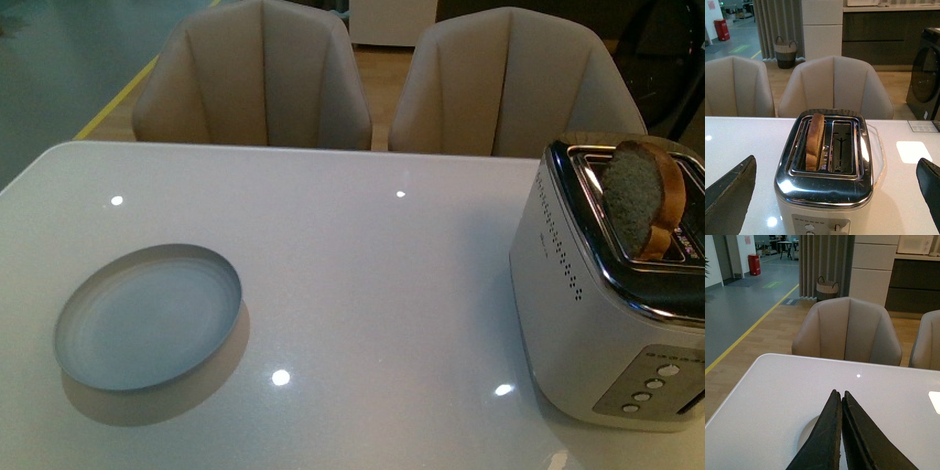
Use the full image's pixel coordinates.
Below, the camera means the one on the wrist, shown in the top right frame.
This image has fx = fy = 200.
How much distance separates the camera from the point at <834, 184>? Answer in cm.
27.2cm

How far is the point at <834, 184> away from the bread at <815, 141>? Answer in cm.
7.2cm

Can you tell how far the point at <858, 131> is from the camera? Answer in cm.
38.3cm

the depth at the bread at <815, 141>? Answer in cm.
30.9cm

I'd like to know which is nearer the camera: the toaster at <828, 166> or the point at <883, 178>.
The toaster at <828, 166>

